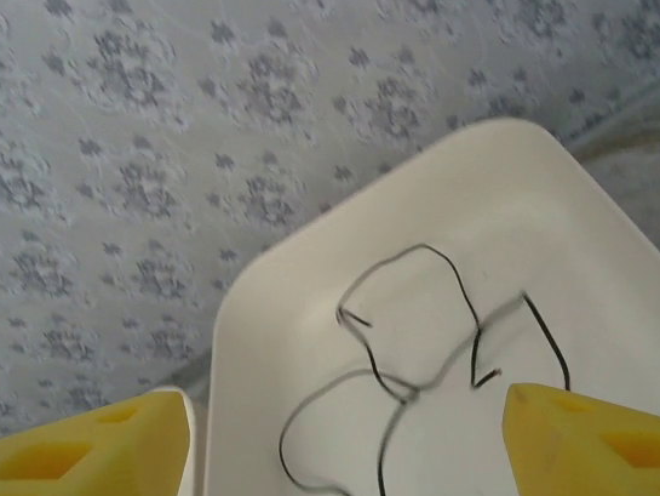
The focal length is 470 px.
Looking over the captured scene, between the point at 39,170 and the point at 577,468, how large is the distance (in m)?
0.344

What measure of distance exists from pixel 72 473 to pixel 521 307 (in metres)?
0.275

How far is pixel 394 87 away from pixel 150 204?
192mm

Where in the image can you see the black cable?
(474,337)

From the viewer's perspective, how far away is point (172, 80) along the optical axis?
28.9 cm

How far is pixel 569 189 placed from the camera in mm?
255

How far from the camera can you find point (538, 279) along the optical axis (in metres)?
0.295

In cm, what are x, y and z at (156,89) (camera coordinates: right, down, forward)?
(-10.7, -9.8, 29.1)

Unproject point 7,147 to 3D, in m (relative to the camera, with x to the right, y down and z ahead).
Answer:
(-0.204, -0.064, 0.299)

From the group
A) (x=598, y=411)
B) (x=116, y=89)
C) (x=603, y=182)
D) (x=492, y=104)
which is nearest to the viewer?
(x=598, y=411)

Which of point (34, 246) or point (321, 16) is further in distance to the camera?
point (34, 246)

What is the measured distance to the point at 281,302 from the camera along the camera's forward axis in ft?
1.211

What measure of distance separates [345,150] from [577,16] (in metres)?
0.178

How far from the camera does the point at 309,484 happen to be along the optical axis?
31.0cm

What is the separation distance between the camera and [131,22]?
264 millimetres

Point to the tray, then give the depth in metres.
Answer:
(315,244), 0.345 metres

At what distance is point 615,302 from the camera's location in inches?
10.09

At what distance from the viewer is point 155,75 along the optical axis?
0.285m

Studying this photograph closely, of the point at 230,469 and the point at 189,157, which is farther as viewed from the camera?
the point at 189,157
